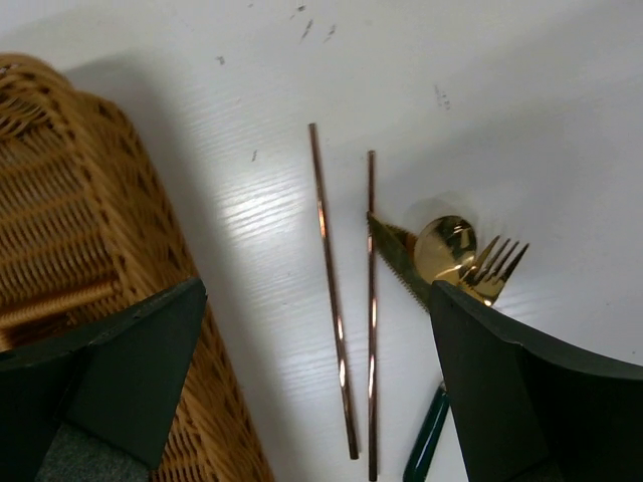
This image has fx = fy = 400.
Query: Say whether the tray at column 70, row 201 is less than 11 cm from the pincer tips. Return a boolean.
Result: false
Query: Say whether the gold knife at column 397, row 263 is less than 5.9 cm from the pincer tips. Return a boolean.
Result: false
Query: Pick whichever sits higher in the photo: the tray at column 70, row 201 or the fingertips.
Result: the tray at column 70, row 201
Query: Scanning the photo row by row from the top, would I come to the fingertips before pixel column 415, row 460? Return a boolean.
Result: true
